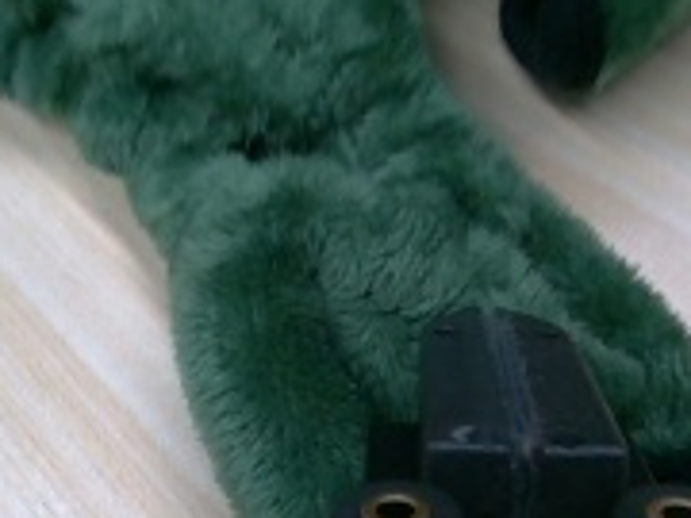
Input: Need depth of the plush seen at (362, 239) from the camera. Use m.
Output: 0.107 metres
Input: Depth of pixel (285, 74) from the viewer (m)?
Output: 0.133 metres
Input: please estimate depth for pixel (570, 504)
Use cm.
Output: 7.1 centimetres
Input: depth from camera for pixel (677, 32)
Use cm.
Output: 15.8 centimetres
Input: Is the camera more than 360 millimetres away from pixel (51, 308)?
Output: no
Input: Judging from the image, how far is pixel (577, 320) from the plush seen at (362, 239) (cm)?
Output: 2.9 centimetres
